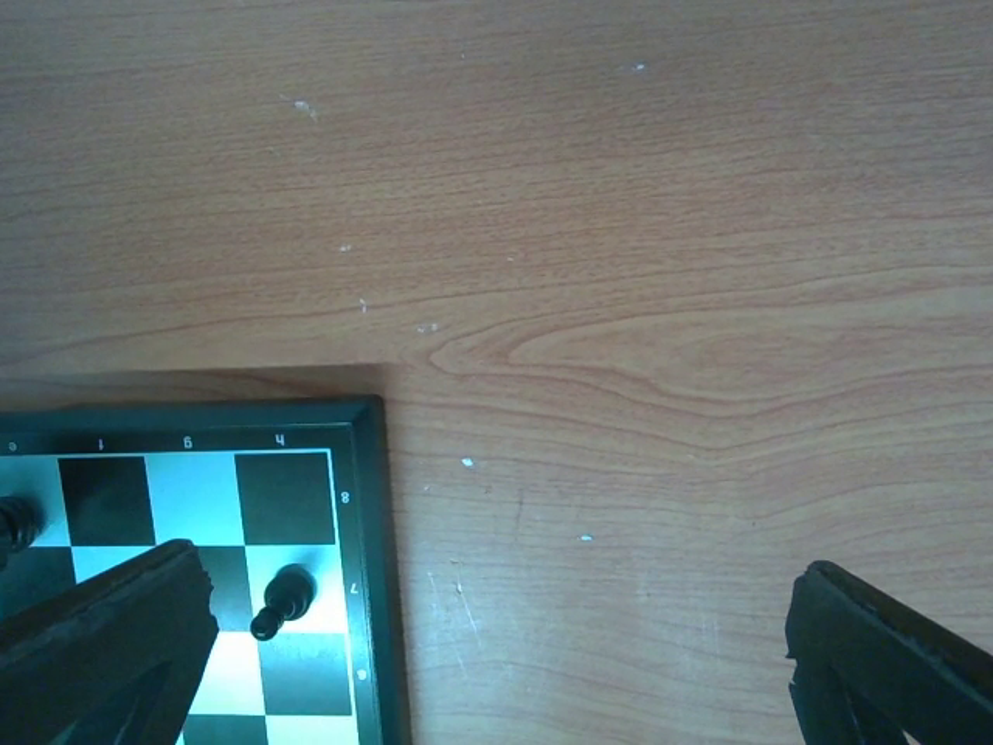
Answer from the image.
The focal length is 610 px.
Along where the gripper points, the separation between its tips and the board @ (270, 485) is 4 inches.
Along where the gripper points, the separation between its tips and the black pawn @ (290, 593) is 3 inches.
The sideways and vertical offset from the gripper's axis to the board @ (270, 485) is 3 inches left and 2 inches down.
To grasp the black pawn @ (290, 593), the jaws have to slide left.
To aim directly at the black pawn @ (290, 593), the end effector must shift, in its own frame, down.
